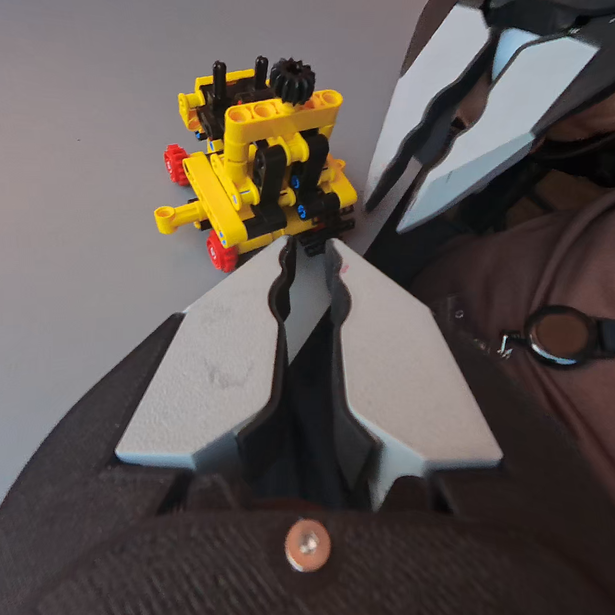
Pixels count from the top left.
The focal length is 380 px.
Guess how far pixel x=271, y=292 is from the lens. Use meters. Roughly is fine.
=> It's about 0.10 meters away.
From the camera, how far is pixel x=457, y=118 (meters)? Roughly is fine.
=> The depth is 0.22 meters.
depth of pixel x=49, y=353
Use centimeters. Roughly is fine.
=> Somewhere near 13 centimeters.
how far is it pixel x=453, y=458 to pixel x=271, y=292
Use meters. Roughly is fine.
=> I'd say 0.06 meters.
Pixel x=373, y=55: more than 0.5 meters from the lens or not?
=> no
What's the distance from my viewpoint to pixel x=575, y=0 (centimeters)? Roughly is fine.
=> Approximately 14 centimeters.
